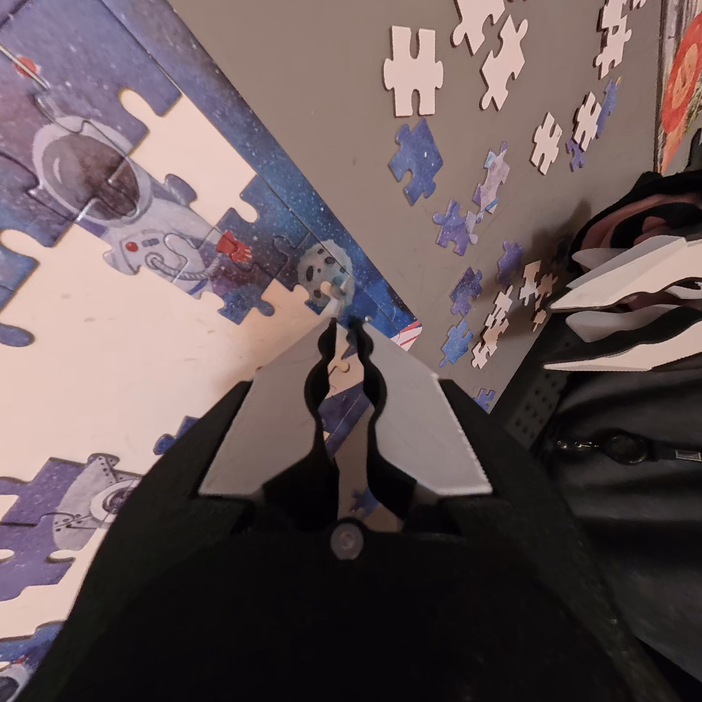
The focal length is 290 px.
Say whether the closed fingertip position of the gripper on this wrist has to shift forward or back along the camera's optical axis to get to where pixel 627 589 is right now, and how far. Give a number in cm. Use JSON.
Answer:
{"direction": "forward", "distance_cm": 10.9}

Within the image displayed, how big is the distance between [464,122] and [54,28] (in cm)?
17.5

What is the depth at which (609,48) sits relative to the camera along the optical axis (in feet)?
0.720

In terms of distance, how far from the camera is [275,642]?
0.041 m

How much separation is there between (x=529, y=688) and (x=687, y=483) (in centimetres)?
36.7

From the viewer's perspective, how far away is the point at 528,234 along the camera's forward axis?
247 millimetres

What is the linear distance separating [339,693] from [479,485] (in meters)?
0.043

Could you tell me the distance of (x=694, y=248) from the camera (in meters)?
0.142

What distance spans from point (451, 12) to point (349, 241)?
0.384 ft

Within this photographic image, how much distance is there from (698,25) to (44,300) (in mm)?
564

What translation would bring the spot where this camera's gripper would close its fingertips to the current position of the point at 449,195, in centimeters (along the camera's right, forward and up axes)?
(6.1, 2.9, 8.2)

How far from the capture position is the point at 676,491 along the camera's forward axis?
26.6cm

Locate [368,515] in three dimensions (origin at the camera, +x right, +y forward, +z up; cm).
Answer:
(1.6, 26.0, -14.5)

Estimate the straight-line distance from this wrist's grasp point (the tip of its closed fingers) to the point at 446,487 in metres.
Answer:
0.101

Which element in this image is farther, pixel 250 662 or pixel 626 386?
pixel 626 386

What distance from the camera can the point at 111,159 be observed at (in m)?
0.093

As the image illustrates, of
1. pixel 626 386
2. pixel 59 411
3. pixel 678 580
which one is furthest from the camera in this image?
pixel 626 386

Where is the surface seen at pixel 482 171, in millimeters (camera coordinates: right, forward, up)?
(85, 191, 116)

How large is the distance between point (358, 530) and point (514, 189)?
0.251 m

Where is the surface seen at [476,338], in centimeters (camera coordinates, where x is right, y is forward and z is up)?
(11.0, 25.9, 1.1)

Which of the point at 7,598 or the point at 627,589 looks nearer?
the point at 7,598

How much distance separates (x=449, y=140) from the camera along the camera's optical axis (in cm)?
16.7

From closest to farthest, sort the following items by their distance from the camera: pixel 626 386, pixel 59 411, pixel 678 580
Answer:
pixel 59 411, pixel 678 580, pixel 626 386

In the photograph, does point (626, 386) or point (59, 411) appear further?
point (626, 386)

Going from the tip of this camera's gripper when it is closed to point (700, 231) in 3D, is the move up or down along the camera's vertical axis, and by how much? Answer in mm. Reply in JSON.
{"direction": "up", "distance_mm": 42}

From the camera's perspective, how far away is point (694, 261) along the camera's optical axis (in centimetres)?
14.6

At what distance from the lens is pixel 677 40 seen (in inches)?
10.76
